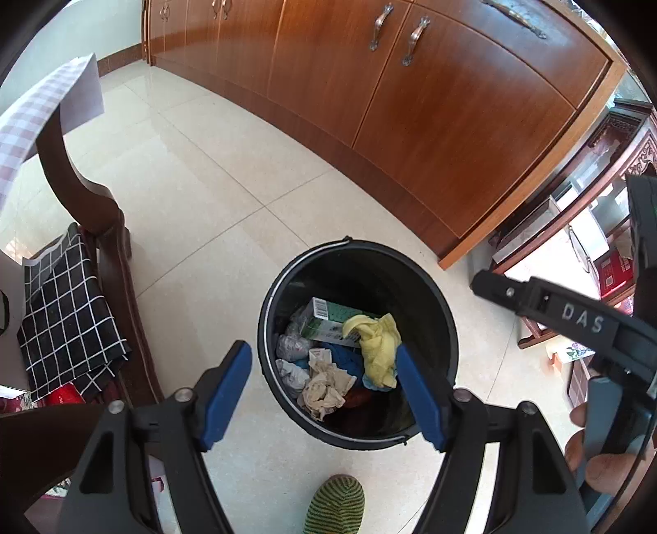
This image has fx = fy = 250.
Is the bucket located at x=431, y=287 at a shallower depth than the spot at x=196, y=290?
A) Yes
B) No
A
The spot at x=419, y=215: less than 80 centimetres from camera?
A) No
B) Yes
B
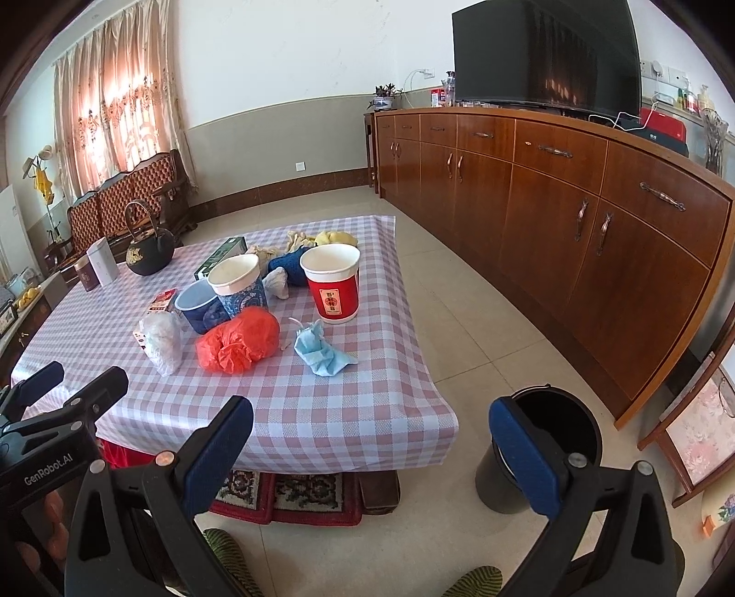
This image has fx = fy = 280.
Is the long wooden sideboard located at x=573, y=193 at a shallower depth than the spot at x=348, y=521?
A) No
B) Yes
A
The black bin located at x=574, y=425: less than 20 centimetres from camera?
A) No
B) Yes
A
